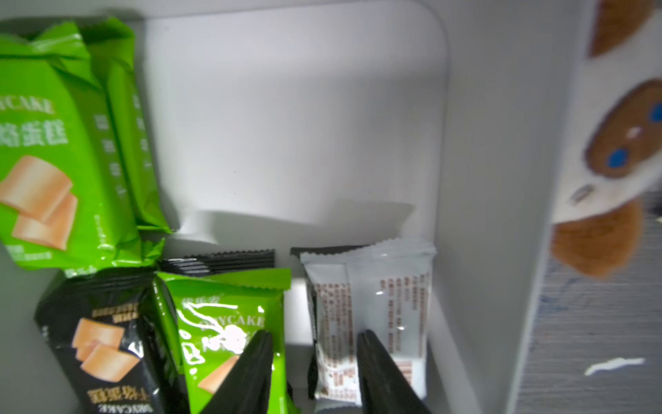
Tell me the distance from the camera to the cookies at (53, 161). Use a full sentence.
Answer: The camera depth at the cookies at (53, 161) is 76 mm.
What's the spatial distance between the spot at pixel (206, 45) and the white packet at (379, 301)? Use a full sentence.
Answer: Measured in 3D, the distance from the spot at pixel (206, 45) to the white packet at (379, 301) is 119 mm.
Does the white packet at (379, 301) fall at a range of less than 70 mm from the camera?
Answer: No.
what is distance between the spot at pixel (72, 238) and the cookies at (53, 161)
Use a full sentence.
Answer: Going straight from the spot at pixel (72, 238) to the cookies at (53, 161) covers 25 mm.
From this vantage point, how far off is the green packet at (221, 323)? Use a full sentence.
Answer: The camera depth at the green packet at (221, 323) is 92 mm.
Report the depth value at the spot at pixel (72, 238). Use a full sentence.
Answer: Seen from the camera, the spot at pixel (72, 238) lies at a depth of 83 mm.
